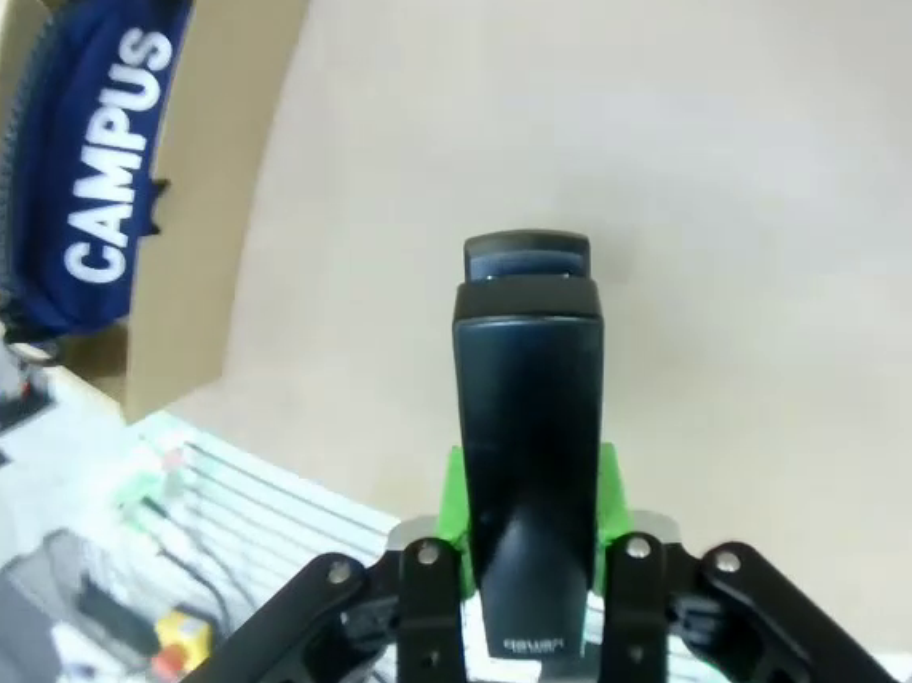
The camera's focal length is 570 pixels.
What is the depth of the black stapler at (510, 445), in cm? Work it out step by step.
Real span ≈ 2.6 cm
Endpoints: (462, 445), (599, 445)
Span in the image = 599 - 462 = 137 px
Distance from the camera = focal length * real span / span in the image = 570 * 2.6 / 137 = 10.8 cm
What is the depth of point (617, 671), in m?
0.077
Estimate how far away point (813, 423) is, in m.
0.270
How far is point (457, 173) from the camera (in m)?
0.276
